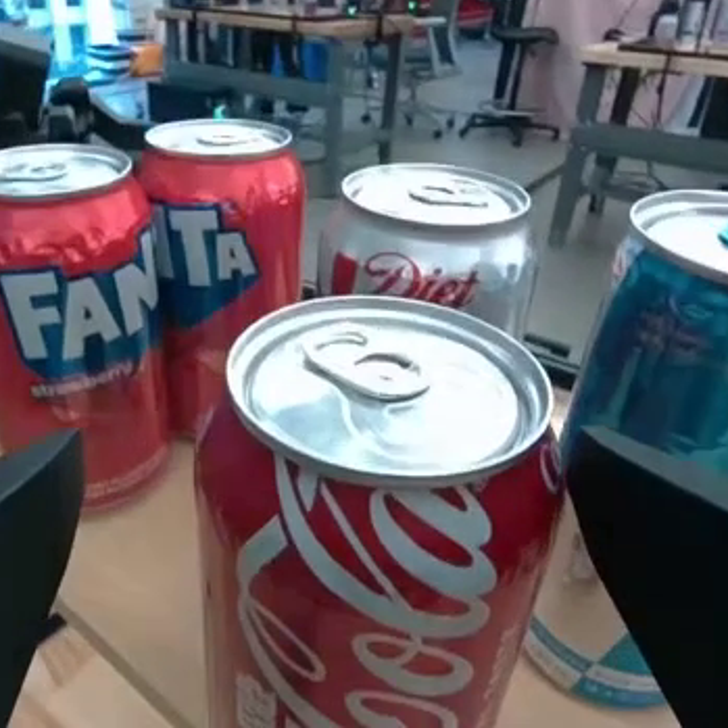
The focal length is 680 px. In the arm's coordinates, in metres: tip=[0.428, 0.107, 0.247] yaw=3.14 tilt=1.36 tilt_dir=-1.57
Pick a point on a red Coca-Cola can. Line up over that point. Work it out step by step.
Red Coca-Cola can: at (374, 524)
Where the gripper would land: (347, 466)
Gap right in the picture: about 0.003 m
Gap up in the picture: about -0.014 m
Picture right, in the arm's axes = (cos(yaw), sin(yaw)) = (cos(3.14), sin(3.14)) = (-1.000, 0.002)
Picture up, in the arm's axes = (-sin(yaw), cos(yaw)) = (-0.002, -1.000)
Move = gap right * picture right + gap up * picture up = 0.003 * (-1.000, 0.002) + (-0.014) * (-0.002, -1.000) = (-0.003, 0.014) m
Target = tip + move = (0.428, 0.107) + (-0.003, 0.014) = (0.425, 0.121) m
Length of the move = sqrt((-0.003)^2 + 0.014^2) = 0.014 m
Lined up already (within 0.02 m)? 0.014 < 0.02, so yes
